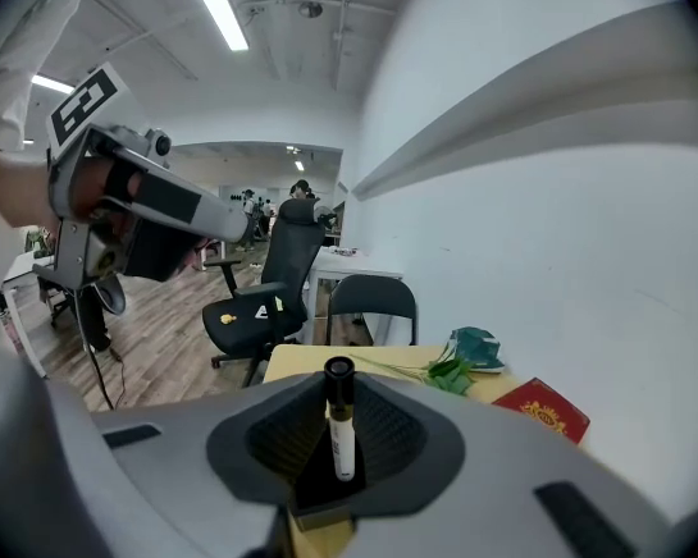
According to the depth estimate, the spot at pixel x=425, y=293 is 92.7cm from the camera.
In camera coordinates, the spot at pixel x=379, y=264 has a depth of 141.0cm.
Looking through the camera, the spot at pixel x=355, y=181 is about 241.3cm away.
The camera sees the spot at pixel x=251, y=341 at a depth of 89.5cm.
